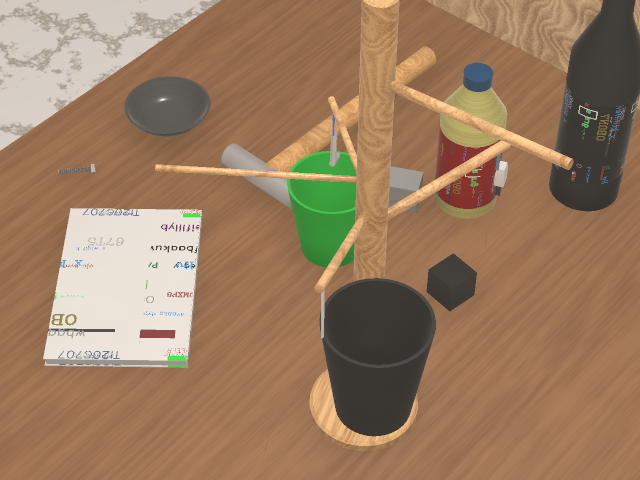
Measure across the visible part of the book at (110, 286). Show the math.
True span ≈ 14.1 cm
Edges: (57, 281), (194, 294)
Apparent span = √((194 - 57)² + (294 - 281)²) = 138 px
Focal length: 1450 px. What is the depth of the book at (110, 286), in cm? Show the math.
Depth = focal length · true span / apparent span = 1450 · 14.1 / 138 = 148.2 cm
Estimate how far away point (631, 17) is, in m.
1.414
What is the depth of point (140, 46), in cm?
324.2
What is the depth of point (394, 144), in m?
1.642
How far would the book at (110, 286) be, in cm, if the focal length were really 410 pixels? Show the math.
Depth = focal length · true span / apparent span = 410 · 14.1 / 138 = 41.9 cm
